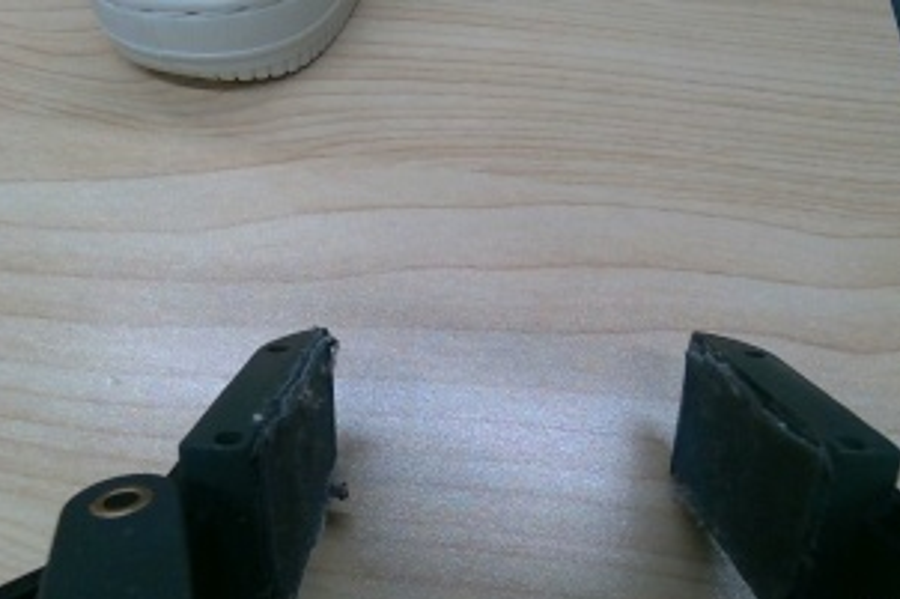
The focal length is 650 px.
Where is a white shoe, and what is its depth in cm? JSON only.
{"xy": [195, 37], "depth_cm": 13.8}
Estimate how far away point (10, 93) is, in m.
0.150
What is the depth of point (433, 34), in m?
0.162
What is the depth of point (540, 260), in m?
0.127
